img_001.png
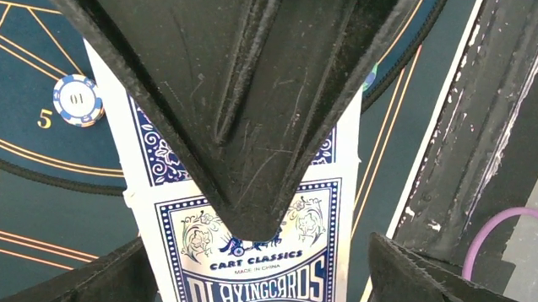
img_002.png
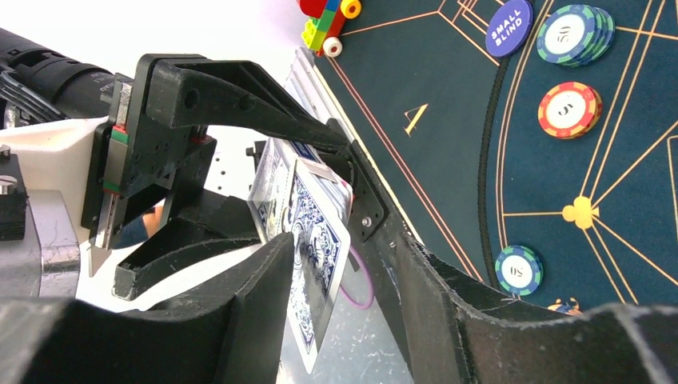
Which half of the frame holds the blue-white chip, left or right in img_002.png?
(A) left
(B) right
(B)
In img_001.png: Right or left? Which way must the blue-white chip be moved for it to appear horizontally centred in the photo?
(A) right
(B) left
(A)
